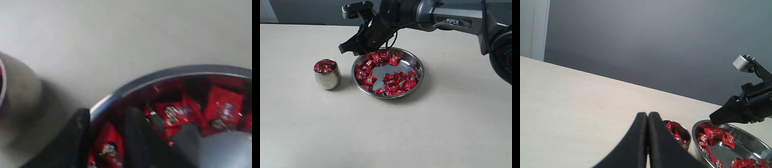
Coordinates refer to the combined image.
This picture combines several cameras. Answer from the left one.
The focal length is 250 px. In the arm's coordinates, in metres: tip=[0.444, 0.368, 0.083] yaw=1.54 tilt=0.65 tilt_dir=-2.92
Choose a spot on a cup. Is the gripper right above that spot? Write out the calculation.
Cup: at (18, 95)
Going straight down, the gripper lands at: (127, 126)
Gap right in the image: about -0.071 m
Gap up in the image: about 0.021 m
Image right, in the arm's axes = (cos(yaw), sin(yaw)) = (cos(1.54), sin(1.54)) = (0.031, 1.000)
Image up, in the arm's axes = (-sin(yaw), cos(yaw)) = (-1.000, 0.031)
Move = gap right * image right + gap up * image up = -0.071 * (0.031, 1.000) + 0.021 * (-1.000, 0.031) = (-0.023, -0.070) m
Target = tip + move = (0.444, 0.368) + (-0.023, -0.070) = (0.421, 0.298) m
Distance to move = sqrt((-0.023)^2 + (-0.070)^2) = 0.074 m
Lined up (within 0.02 m)? 0.074 >= 0.02, so no
